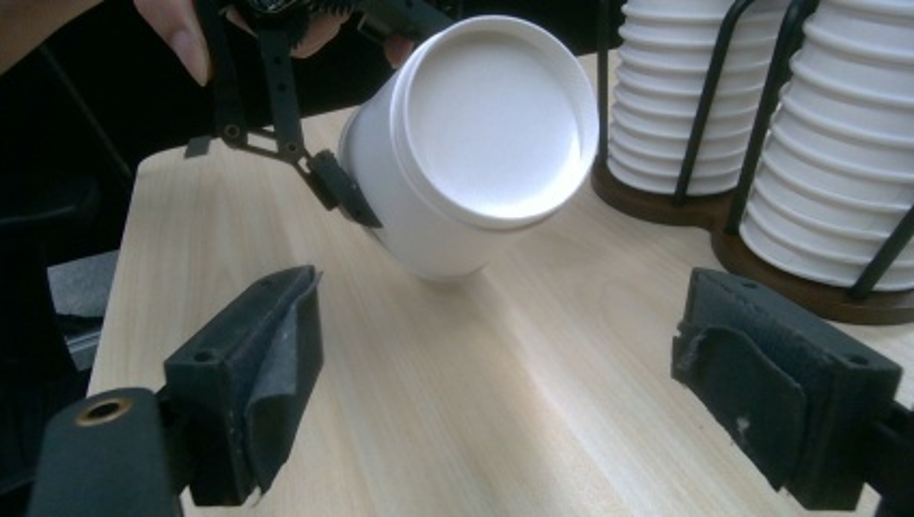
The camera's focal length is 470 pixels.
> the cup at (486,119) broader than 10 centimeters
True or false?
False
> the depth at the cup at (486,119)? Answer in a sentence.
The cup at (486,119) sits about 13.2 centimeters away.
